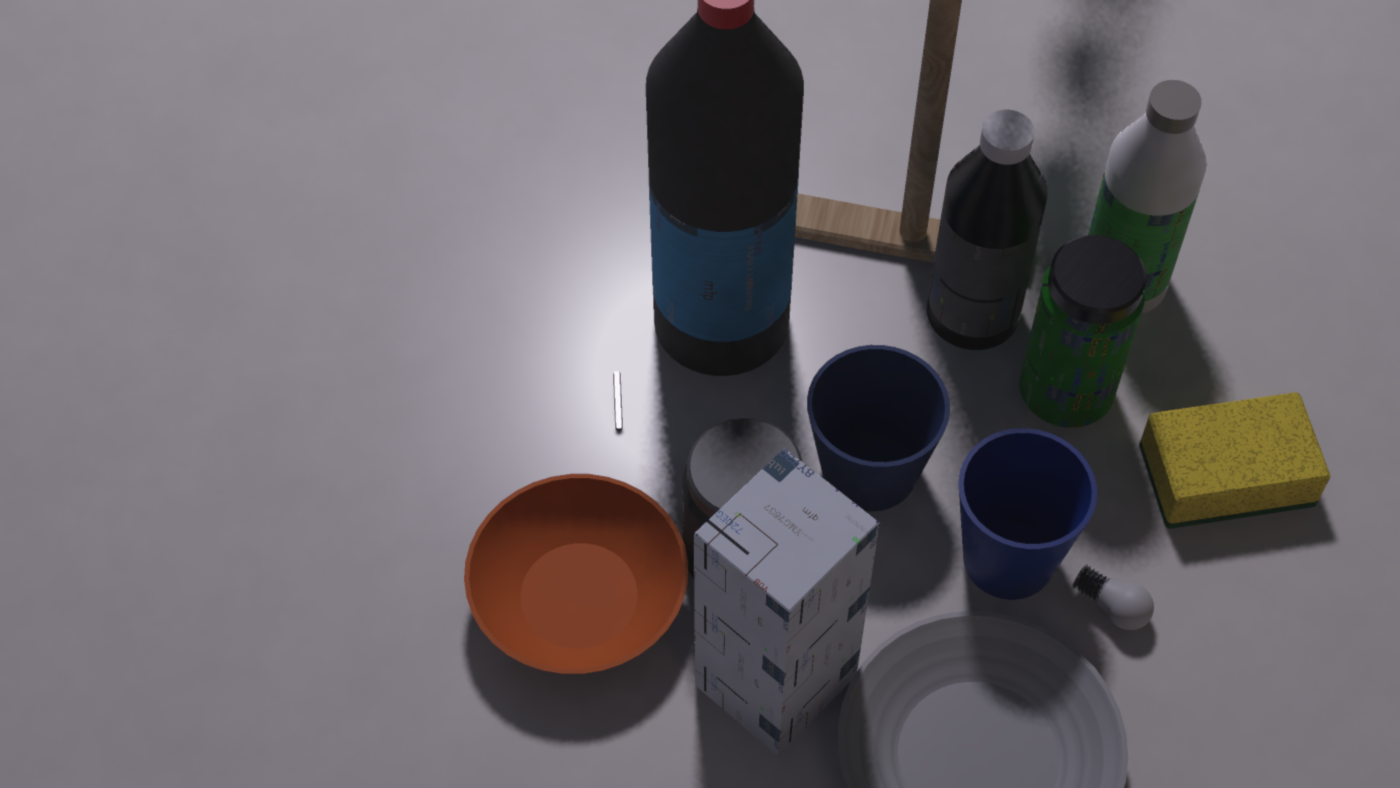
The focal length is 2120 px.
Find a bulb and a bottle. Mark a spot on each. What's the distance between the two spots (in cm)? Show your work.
Bulb: at (1117, 598), depth ≈ 124.0 cm
Bottle: at (987, 236), depth ≈ 125.6 cm
Gap across the image ≈ 22.5 cm
Depth gap = 125.6 - 124.0 = 1.6 cm
Straight-line distance = √(gap across the image² + depth gap²) = √(22.5² + 1.6²) = 22.6 cm
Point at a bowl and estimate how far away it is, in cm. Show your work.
Pixel: (576, 573)
Edges: (576, 474), (576, 673)
Apparent span = 673 - 474 = 199 px
Real span ≈ 12.2 cm
Distance from the camera = focal length × real span / apparent span = 2120 × 12.2 / 199 = 130.0 cm
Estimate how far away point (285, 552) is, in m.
1.283
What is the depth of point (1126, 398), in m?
1.340
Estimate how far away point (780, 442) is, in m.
1.201
